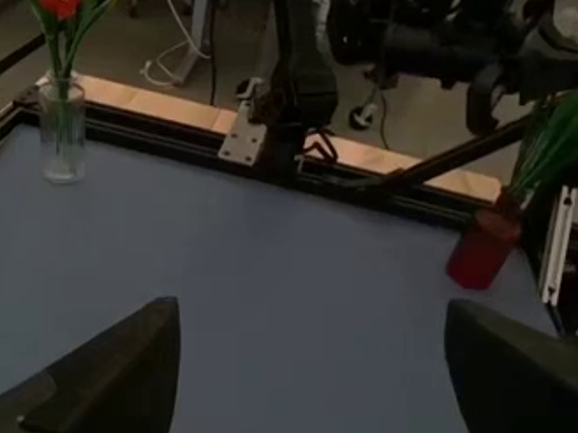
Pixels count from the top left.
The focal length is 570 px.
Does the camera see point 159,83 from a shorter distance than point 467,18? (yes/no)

No.

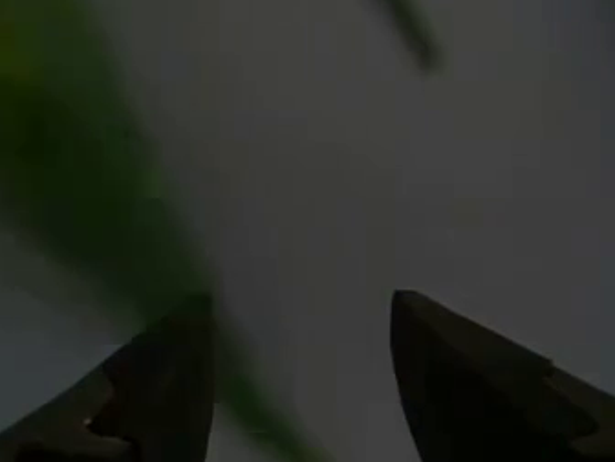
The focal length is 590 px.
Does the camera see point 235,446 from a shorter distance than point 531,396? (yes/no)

No.

